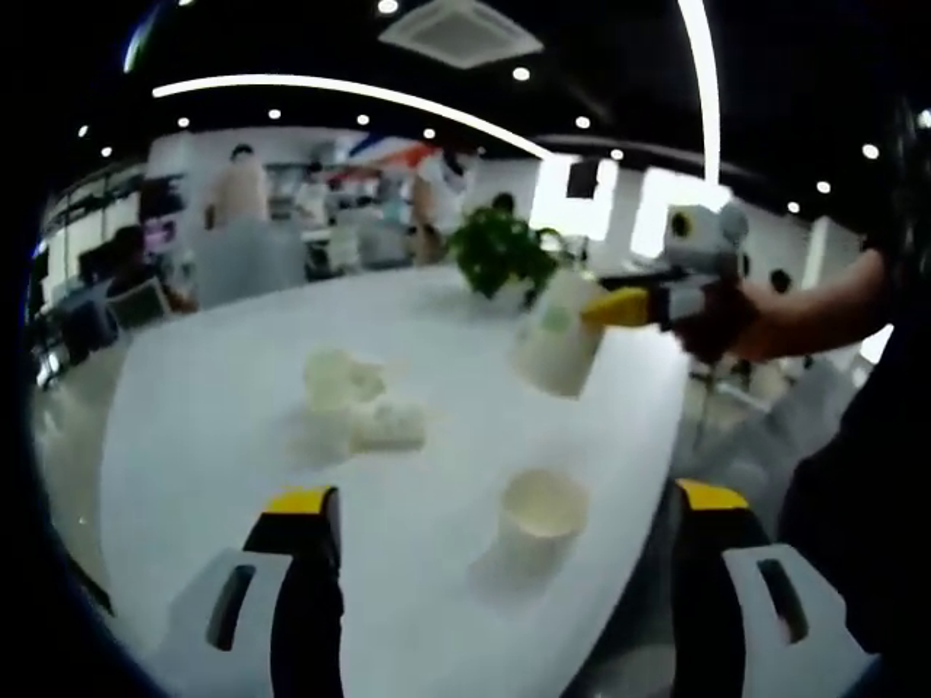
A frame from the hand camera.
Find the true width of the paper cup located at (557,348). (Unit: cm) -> Approximately 5.7 centimetres.
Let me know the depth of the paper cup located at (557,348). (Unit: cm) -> Approximately 21.6 centimetres.
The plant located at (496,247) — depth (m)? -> Approximately 0.756 metres.
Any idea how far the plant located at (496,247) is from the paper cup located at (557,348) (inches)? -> Approximately 23.9 inches.
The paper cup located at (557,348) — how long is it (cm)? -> Approximately 8.5 centimetres.
